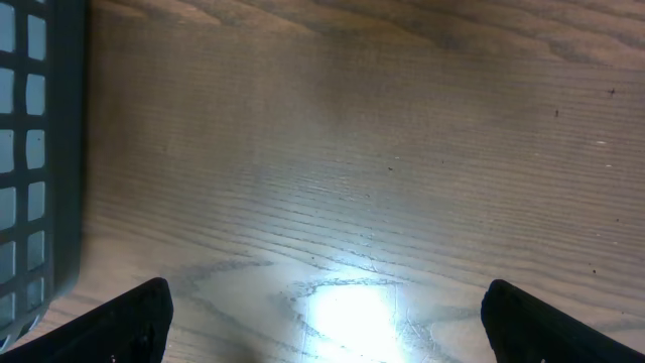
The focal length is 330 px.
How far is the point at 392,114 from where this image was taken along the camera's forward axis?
0.245 meters

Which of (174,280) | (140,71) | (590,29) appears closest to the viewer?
(590,29)

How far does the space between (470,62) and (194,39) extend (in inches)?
8.19

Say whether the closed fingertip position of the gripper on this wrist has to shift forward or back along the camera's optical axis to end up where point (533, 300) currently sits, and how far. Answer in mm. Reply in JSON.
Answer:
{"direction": "back", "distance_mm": 17}

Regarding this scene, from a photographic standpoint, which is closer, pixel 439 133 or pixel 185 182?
pixel 439 133

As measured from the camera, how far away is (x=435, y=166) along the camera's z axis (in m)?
0.248

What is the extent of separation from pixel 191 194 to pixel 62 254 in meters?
0.114

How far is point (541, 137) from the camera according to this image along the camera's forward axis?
0.238 m

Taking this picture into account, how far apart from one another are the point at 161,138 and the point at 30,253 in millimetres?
119

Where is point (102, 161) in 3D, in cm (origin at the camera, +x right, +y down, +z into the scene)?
(-18.7, -1.7, 27.3)

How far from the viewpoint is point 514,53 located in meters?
0.231

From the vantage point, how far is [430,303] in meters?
0.264

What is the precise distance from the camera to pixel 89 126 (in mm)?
270

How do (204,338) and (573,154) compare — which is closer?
(573,154)

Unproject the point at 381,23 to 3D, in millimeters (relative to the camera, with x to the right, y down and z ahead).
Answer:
(41, -115, 237)

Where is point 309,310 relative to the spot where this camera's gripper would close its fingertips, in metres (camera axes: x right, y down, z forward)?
(-0.011, 0.074, 0.180)

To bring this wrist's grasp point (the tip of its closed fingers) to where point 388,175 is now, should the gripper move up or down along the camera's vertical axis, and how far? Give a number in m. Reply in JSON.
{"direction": "up", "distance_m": 0.039}

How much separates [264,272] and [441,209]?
0.153 meters

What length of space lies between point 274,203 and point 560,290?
23.5cm

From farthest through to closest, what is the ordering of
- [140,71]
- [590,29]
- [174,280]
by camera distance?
[174,280]
[140,71]
[590,29]

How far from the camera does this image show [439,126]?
0.243m

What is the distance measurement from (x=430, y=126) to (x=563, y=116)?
94 millimetres

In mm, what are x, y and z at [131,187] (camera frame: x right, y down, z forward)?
(-163, 4, 274)

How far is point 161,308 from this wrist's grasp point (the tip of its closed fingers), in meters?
0.047

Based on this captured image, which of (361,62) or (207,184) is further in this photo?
(207,184)

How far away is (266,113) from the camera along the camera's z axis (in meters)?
0.254

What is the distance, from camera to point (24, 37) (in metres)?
0.201
